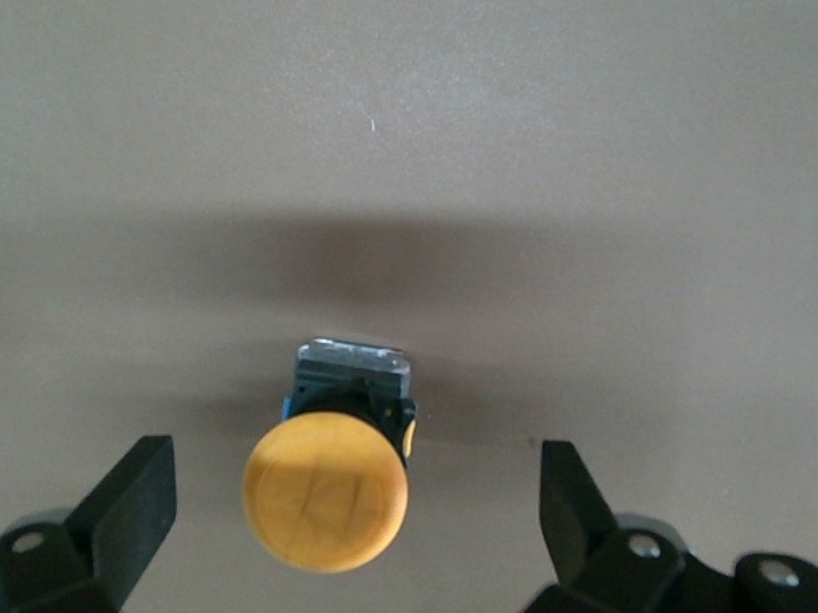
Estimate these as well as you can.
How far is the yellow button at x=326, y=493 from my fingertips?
22mm.
